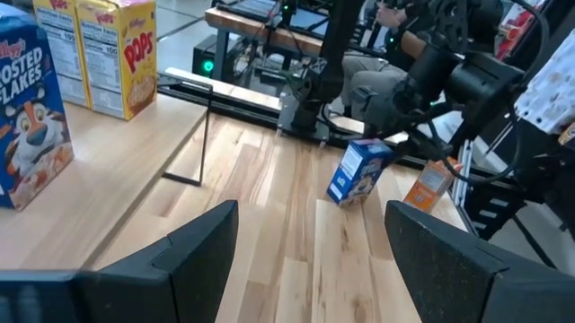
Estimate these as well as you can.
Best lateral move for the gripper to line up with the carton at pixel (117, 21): left.
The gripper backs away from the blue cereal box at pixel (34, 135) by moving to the right.
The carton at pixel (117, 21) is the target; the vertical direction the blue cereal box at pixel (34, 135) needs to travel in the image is up.
